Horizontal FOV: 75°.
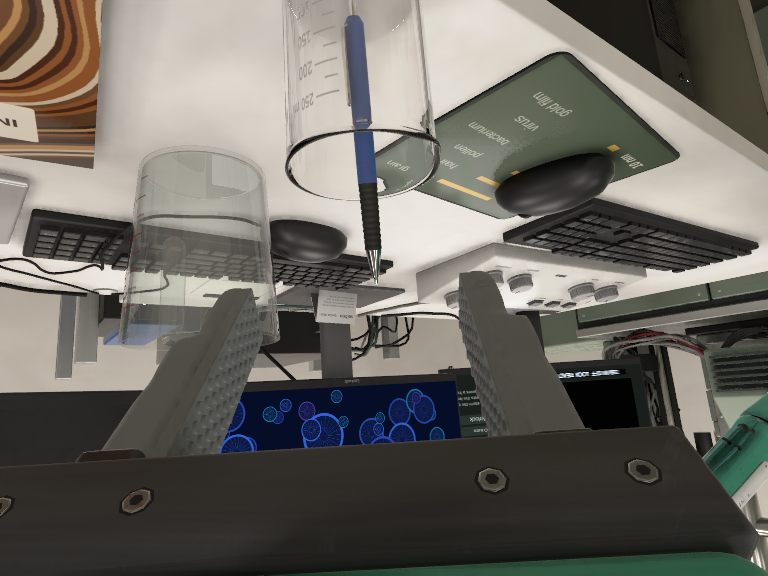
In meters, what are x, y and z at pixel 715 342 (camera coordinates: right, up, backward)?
(0.914, -0.150, -1.367)

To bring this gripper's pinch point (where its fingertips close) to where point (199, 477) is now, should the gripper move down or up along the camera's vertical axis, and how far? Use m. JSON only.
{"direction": "down", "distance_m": 0.022}

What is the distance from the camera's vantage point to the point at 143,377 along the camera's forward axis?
2378 millimetres

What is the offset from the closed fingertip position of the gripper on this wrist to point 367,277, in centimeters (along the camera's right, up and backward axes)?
(-1.6, 2.2, -58.9)

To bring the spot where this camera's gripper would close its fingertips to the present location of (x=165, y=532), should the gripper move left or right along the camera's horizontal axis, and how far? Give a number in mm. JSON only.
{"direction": "left", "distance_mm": 20}

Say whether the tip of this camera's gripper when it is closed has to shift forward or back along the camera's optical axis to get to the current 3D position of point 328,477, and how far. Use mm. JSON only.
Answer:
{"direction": "back", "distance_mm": 93}

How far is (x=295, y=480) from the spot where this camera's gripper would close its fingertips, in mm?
95

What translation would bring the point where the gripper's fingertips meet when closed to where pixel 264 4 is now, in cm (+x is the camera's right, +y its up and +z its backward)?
(-5.2, 14.9, -8.6)

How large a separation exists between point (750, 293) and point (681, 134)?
0.984 m

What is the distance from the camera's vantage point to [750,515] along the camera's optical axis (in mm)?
1415

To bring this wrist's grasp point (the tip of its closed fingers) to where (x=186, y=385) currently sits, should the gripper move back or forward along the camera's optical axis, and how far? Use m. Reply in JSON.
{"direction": "back", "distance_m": 0.049}

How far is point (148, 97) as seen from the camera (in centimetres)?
31.7

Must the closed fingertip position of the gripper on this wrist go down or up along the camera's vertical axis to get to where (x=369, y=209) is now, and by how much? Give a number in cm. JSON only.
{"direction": "up", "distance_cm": 4.6}

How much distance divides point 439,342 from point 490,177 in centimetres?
317.5

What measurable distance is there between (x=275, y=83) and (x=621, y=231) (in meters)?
0.484

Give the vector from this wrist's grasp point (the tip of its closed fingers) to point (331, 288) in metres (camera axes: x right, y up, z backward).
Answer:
(-0.082, 0.005, -0.692)

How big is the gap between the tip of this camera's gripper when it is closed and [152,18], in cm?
20.2

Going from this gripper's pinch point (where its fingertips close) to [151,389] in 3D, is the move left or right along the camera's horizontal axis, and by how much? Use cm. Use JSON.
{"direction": "left", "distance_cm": 4.5}

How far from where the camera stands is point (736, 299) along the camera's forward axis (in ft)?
3.913

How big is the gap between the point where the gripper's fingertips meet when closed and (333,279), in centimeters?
59.0
